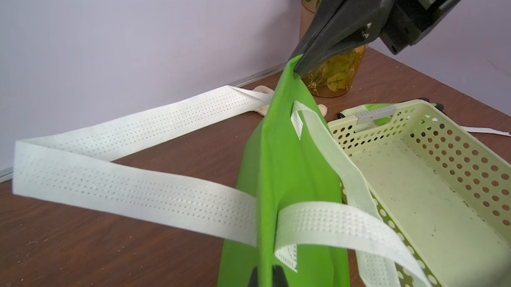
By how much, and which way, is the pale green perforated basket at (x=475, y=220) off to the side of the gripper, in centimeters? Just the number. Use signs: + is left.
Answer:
-33.2
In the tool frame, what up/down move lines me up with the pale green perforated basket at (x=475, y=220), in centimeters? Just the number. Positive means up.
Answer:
-15.0
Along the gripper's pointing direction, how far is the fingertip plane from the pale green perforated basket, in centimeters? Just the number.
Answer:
18.2
